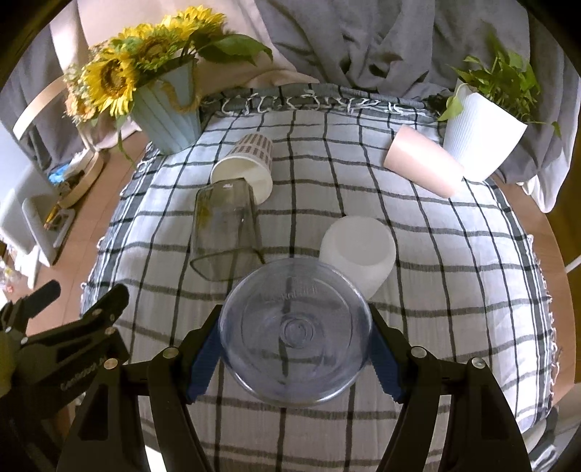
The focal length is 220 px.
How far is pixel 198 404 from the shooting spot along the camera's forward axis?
0.527ft

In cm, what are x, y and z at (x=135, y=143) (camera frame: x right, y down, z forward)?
(-39.1, -26.2, 40.7)

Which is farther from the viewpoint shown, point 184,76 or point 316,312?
point 184,76

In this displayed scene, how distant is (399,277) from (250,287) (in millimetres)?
169

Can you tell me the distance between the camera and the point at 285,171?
0.295 metres

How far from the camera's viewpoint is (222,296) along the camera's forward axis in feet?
0.703

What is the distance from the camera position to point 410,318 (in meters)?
0.191

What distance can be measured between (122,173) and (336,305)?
49.0 centimetres

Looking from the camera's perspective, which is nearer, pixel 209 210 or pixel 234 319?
pixel 234 319

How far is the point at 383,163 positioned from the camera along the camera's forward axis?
0.297 meters

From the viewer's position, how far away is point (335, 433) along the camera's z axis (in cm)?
14.4

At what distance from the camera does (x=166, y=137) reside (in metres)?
0.306

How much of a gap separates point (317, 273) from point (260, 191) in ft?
0.520

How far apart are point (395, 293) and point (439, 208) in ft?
0.486

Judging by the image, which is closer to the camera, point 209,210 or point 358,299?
point 358,299

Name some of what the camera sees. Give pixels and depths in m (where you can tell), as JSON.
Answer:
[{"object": "white cup", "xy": [358, 247], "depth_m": 0.164}, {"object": "patterned paper cup", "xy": [249, 165], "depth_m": 0.218}, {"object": "sunflower vase", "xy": [169, 109], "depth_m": 0.262}, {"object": "clear plastic cup", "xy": [295, 329]}, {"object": "pink cup", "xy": [423, 165], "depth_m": 0.235}, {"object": "smoky glass", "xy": [225, 232]}]

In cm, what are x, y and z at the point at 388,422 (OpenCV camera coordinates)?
(8.6, 15.7, 14.3)

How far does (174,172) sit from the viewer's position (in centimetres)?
31.2
